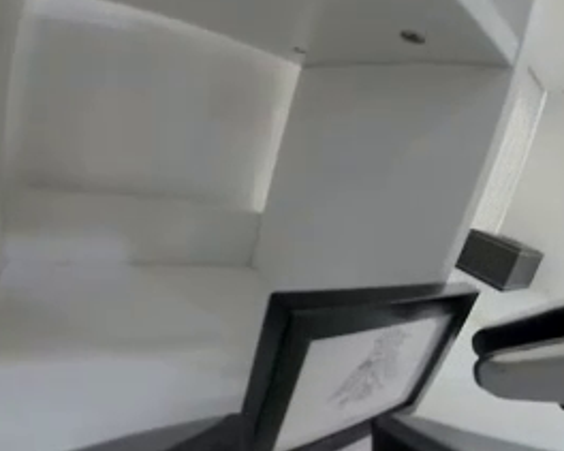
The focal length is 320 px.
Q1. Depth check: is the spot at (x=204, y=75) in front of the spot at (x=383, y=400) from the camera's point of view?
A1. no

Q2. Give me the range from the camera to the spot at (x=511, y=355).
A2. I'd say 5.7 inches.

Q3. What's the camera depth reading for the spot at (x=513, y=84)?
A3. Depth: 5.8 inches.

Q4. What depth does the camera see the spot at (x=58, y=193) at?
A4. 10.7 inches, roughly.

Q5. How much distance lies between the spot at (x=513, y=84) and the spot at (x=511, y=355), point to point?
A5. 6.1 inches or so.

